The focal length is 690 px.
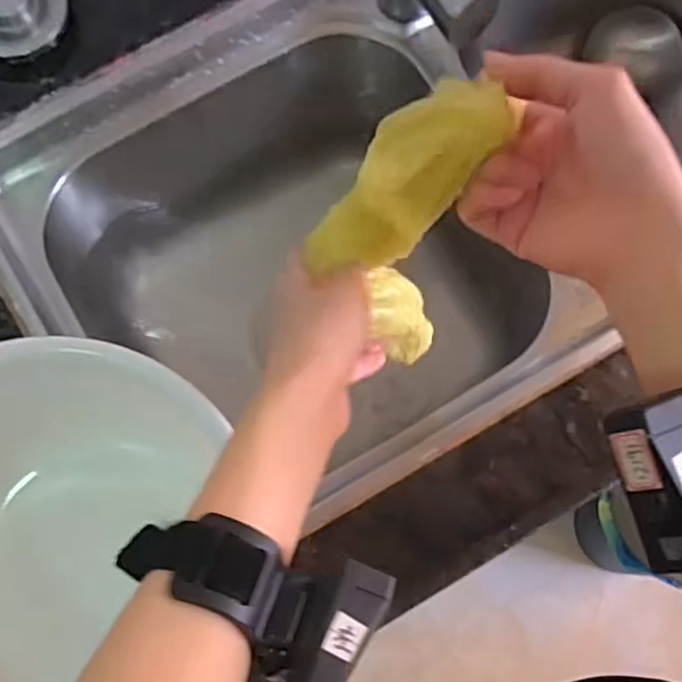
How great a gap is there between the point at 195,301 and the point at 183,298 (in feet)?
0.039

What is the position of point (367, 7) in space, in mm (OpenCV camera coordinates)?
(24, -259, 659)

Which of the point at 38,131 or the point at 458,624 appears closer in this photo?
the point at 38,131

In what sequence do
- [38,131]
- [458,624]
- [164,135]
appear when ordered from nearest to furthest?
[38,131], [164,135], [458,624]

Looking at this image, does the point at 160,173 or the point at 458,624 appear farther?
the point at 458,624

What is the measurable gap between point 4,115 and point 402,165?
1.228 feet

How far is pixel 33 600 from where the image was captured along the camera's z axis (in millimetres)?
432

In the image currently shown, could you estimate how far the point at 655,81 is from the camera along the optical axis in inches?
30.74

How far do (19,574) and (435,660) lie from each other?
0.913 metres

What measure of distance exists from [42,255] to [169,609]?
1.369 feet

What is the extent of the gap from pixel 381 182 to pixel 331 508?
22.5cm

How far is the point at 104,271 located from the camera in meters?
0.663

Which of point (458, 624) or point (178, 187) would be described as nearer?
point (178, 187)

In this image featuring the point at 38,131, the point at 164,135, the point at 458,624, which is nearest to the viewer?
the point at 38,131

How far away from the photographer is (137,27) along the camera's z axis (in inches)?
24.22

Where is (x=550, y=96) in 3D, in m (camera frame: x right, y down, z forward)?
(0.093, -0.100, 0.338)

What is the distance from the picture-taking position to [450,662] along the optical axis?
3.779 feet

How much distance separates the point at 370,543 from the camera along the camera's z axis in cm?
45.8

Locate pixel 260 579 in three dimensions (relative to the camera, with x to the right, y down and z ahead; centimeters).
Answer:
(-3.0, 9.0, 24.5)

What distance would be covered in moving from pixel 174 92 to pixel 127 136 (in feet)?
0.167

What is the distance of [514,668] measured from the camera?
3.821ft

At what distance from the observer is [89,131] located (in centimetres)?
60.6

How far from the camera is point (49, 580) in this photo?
17.37 inches
